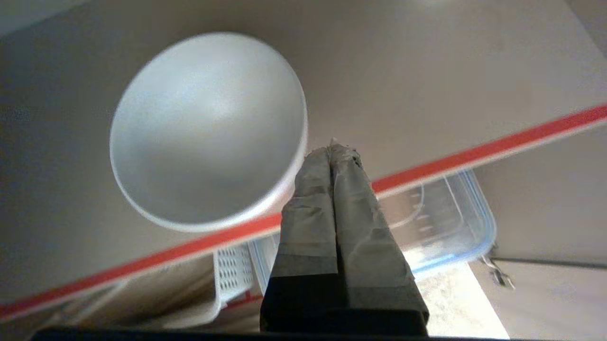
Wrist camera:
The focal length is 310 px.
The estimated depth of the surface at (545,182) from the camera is 28.7 cm.
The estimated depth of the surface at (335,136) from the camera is 21.9 cm.
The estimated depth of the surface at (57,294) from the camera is 22.2 cm.
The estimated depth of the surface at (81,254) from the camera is 22.6 cm.
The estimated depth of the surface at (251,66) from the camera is 19.1 cm.
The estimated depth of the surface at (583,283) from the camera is 28.4 cm.
